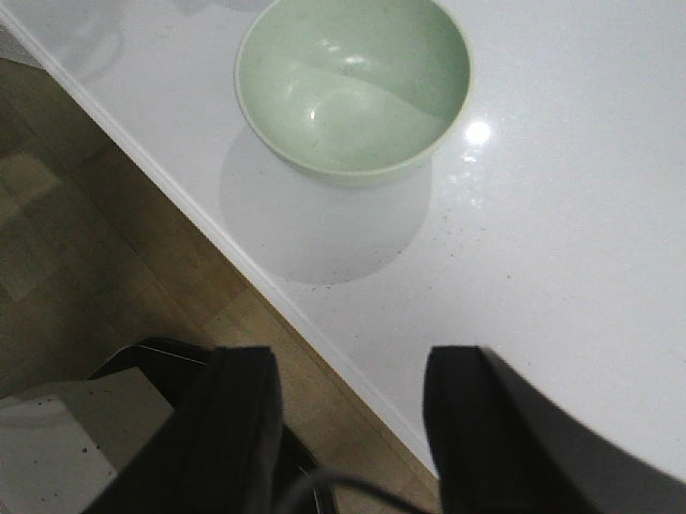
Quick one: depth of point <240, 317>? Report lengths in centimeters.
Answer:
About 125.3 cm
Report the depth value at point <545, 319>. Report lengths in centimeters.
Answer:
About 31.0 cm
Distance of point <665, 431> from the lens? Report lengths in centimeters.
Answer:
About 28.8 cm
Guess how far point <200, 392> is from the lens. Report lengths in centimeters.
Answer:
About 9.3 cm
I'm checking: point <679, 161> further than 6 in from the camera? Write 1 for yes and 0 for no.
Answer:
1
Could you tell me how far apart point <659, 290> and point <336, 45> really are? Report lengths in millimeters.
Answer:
About 251 mm
